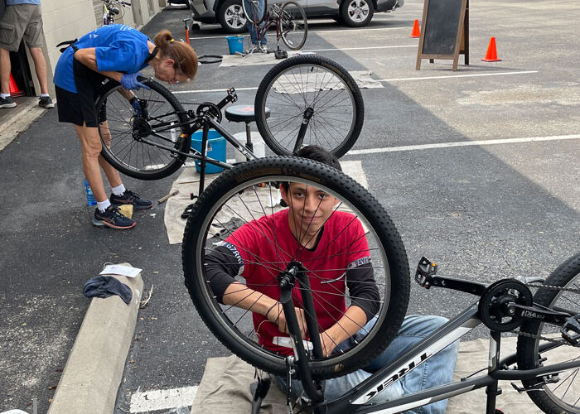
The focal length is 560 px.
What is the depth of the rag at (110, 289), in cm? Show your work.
Edge pixels: (83, 287), (132, 294)
True size ≈ 28.9 cm
Apparent size = sqrt((132 - 83)^2 + (294 - 287)^2) = 49 px
Distance from the camera = focal length * true size / apparent size = 560 * 28.9 / 49 = 330.3 cm
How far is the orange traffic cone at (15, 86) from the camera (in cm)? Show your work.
Edge pixels: (10, 75), (21, 95)
True size ≈ 33.9 cm
Apparent size = sqrt((21 - 10)^2 + (95 - 75)^2) = 23 px
Distance from the camera = focal length * true size / apparent size = 560 * 33.9 / 23 = 825.4 cm
